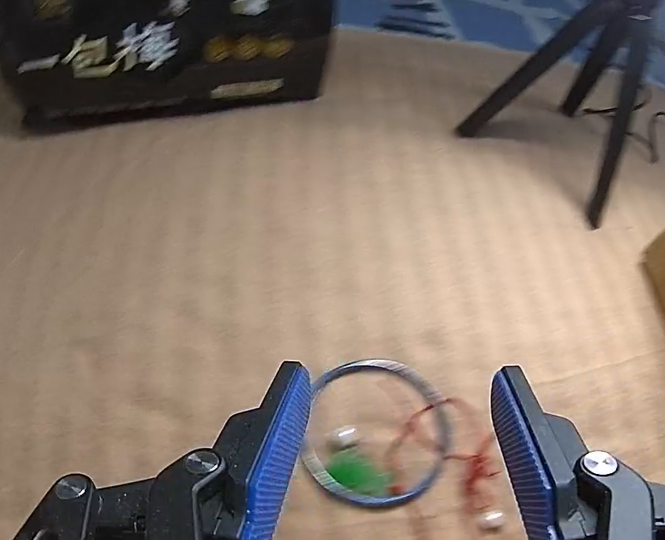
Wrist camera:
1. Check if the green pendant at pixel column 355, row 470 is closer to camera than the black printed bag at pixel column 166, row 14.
yes
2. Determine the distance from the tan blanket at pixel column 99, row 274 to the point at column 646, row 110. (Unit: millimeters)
524 mm
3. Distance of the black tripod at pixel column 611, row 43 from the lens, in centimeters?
26.1 cm
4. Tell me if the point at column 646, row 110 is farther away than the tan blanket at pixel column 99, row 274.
yes
